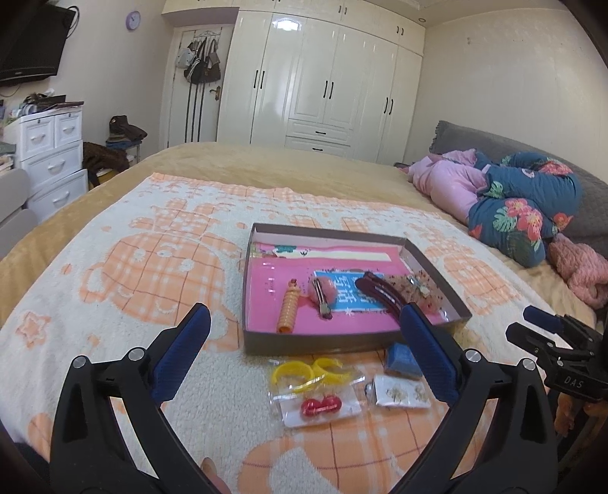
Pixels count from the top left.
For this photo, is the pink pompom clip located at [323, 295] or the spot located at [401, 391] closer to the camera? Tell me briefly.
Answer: Closer: the spot located at [401, 391]
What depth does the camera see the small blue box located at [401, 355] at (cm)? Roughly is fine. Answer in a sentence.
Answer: The small blue box located at [401, 355] sits about 21 centimetres away.
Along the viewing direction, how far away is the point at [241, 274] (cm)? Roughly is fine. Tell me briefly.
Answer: About 32 centimetres from the camera.
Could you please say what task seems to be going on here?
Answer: Sorting hair accessories into a box
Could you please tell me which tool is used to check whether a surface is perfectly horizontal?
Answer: A spirit level
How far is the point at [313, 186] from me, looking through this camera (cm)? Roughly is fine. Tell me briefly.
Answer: Around 80 centimetres.
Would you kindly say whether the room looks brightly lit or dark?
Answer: Brightly lit
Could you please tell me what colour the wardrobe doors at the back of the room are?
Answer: White
